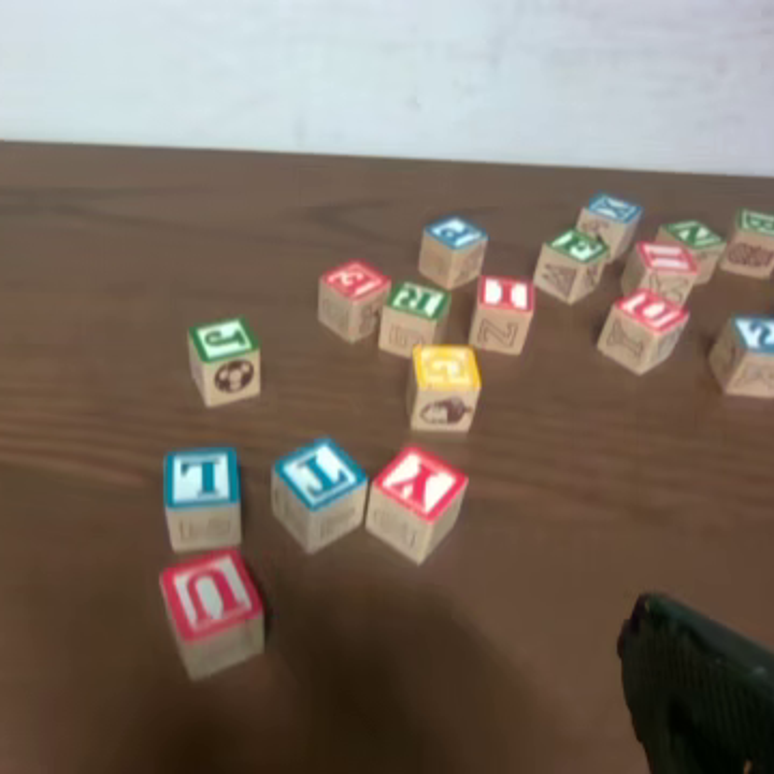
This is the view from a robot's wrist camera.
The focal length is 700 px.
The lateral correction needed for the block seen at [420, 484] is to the right.
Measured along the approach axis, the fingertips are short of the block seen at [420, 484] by 0.171 metres.
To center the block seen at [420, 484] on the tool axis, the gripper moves 0.056 metres to the right and 0.090 metres down.
